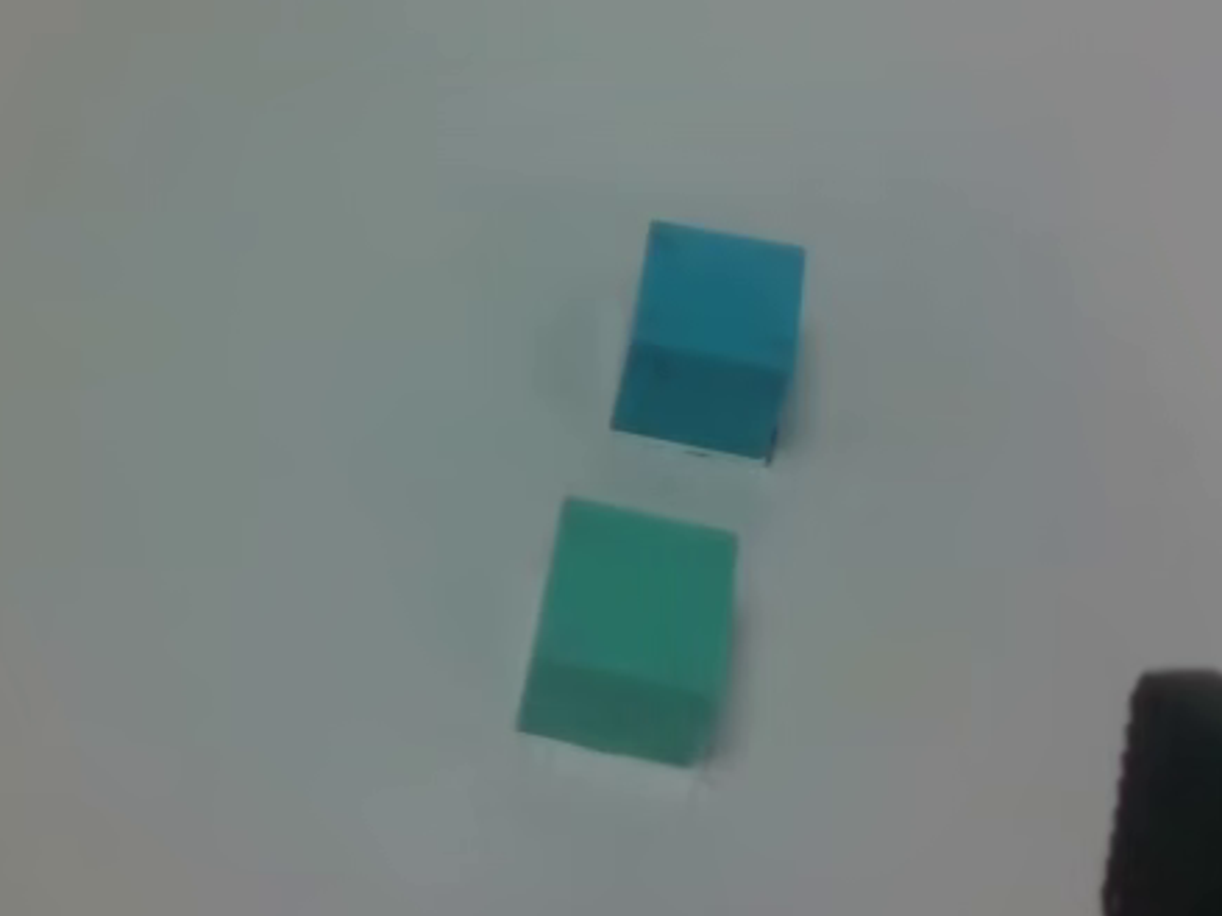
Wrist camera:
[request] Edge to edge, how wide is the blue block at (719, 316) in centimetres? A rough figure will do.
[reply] 4 cm
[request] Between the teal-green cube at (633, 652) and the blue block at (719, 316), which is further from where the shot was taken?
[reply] The blue block
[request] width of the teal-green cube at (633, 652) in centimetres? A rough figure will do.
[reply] 4 cm
